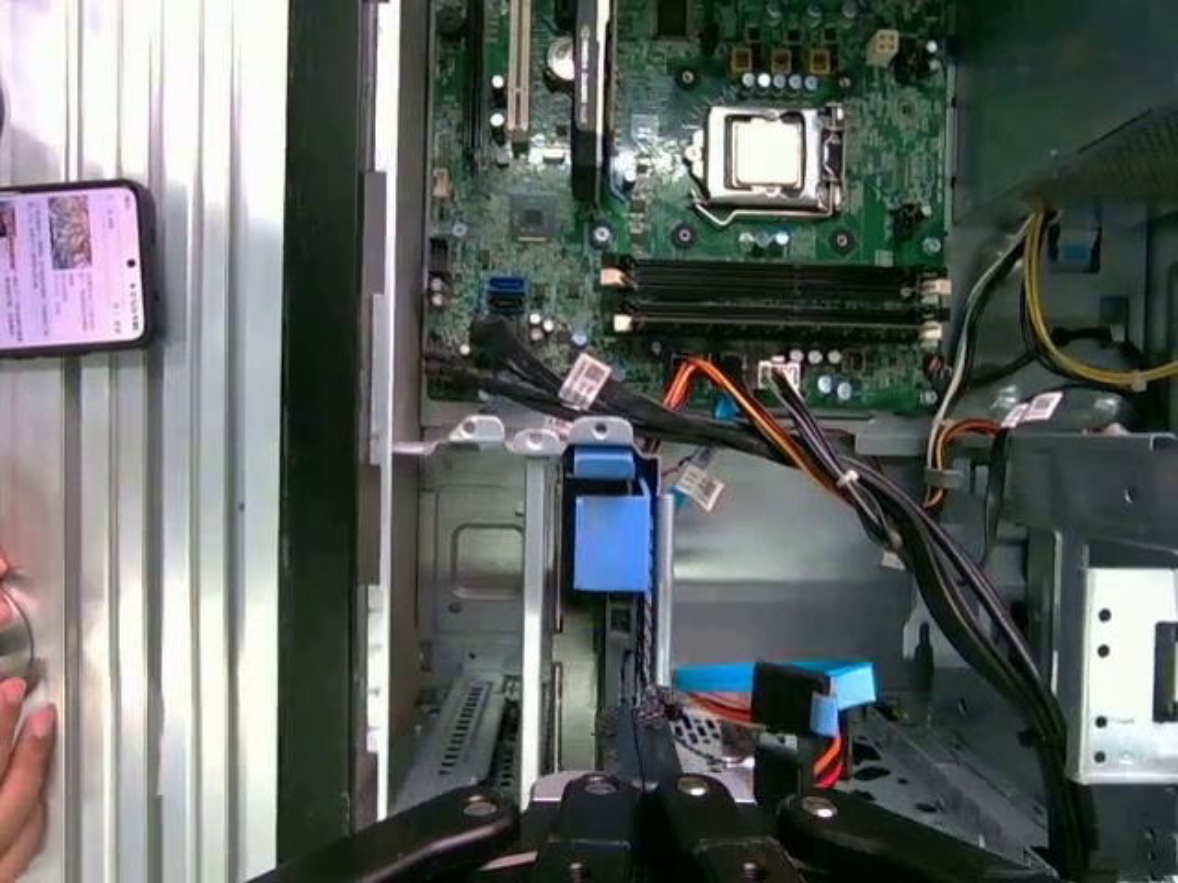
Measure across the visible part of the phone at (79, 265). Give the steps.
True size ≈ 8.0 cm
Edges: (79, 183), (79, 352)
Apparent size = 352 - 183 = 169 px
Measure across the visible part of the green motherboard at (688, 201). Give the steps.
True size ≈ 24.3 cm
Edges: (430, 195), (944, 207)
Apparent size = √((944 - 430)² + (207 - 195)²) = 514 px
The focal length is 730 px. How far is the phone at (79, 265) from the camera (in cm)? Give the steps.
Distance = focal length × true size / apparent size = 730 × 8.0 / 169 = 34.6 cm
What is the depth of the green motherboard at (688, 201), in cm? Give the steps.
Distance = focal length × true size / apparent size = 730 × 24.3 / 514 = 34.5 cm
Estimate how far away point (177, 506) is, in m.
0.356
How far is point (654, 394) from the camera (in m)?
0.342
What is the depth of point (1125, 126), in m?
0.243
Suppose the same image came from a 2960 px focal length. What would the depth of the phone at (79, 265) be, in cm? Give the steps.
Distance = focal length × true size / apparent size = 2960 × 8.0 / 169 = 140.1 cm
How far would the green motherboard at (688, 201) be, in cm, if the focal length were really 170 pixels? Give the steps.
Distance = focal length × true size / apparent size = 170 × 24.3 / 514 = 8.0 cm
